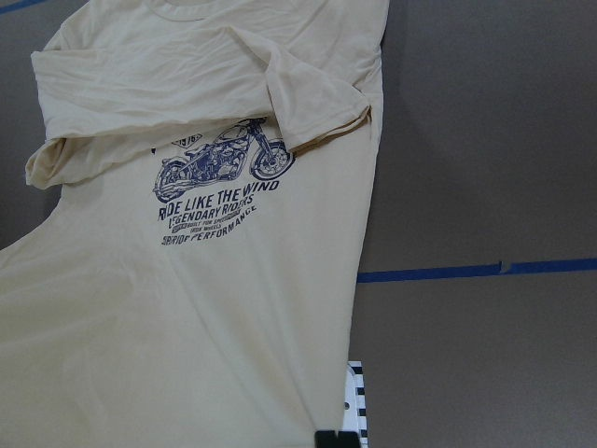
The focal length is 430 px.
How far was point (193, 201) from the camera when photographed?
1.573ft

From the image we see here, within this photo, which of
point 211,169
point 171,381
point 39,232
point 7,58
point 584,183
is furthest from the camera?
point 7,58

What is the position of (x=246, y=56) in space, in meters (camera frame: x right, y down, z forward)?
(-0.059, -0.185, 0.481)

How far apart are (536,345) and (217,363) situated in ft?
0.963

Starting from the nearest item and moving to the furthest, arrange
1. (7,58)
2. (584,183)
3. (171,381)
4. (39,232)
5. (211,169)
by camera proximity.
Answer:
(584,183) < (171,381) < (211,169) < (39,232) < (7,58)

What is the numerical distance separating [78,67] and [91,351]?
34.9 centimetres

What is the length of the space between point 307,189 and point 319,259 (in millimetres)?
75

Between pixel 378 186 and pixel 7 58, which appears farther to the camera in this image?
pixel 7 58

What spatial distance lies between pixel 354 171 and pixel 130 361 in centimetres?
30.2

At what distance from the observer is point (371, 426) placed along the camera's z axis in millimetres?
415

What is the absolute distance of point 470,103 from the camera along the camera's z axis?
1.366 ft

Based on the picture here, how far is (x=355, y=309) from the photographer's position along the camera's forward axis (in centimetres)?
42.8

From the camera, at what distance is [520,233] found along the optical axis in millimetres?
394

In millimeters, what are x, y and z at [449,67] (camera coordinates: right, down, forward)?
(147, -153, 425)

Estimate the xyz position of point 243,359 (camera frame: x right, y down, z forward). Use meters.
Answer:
(-0.053, 0.131, 0.411)

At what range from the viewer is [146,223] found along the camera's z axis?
49.0 cm

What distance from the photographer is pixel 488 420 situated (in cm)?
38.8

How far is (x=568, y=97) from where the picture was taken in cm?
39.3

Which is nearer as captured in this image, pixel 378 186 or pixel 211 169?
pixel 378 186

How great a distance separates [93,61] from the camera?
540 millimetres

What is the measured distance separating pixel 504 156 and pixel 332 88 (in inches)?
7.18

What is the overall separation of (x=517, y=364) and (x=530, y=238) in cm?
11.3
